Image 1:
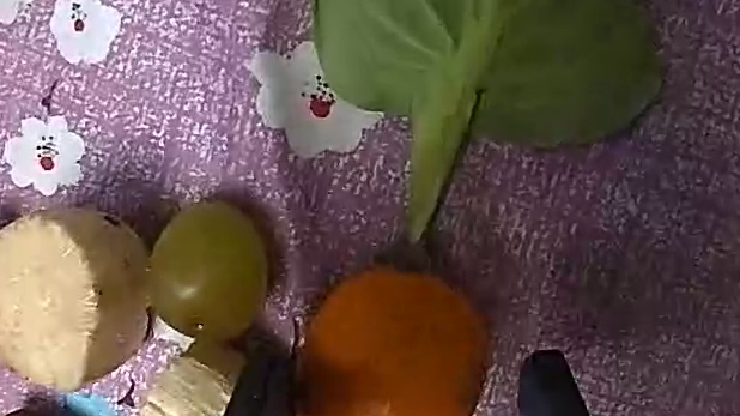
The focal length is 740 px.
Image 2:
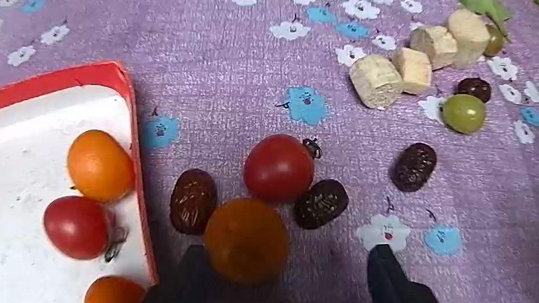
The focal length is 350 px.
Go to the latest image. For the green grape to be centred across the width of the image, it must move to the left.
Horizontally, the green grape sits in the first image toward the left.
